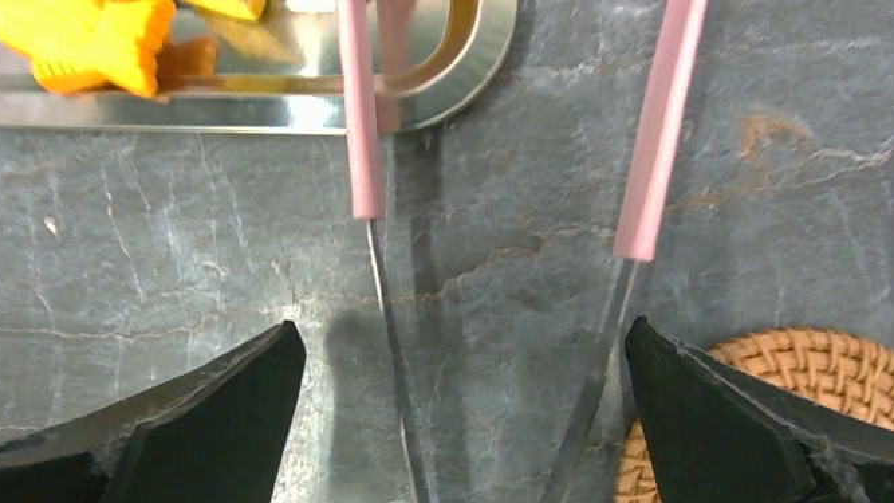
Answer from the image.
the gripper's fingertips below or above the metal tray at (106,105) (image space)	Below
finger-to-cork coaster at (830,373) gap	0.096 m
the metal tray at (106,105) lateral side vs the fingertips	Left
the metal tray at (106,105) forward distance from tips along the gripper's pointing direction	0.059 m
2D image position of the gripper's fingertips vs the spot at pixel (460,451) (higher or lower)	Higher
